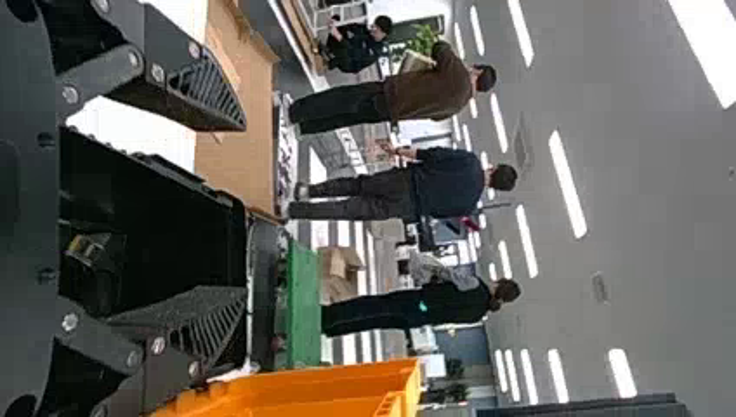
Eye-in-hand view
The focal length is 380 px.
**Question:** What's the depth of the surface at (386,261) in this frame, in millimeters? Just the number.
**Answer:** 7496

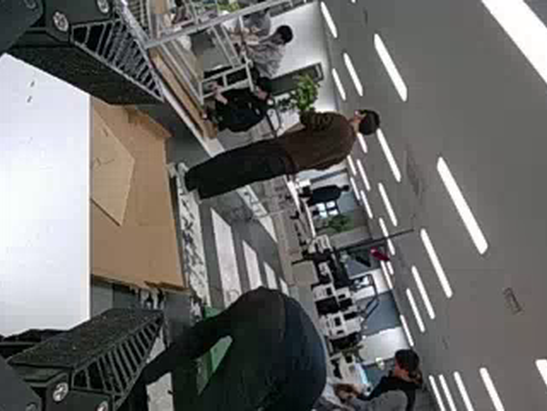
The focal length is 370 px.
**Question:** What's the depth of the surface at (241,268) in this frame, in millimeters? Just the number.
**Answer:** 4329

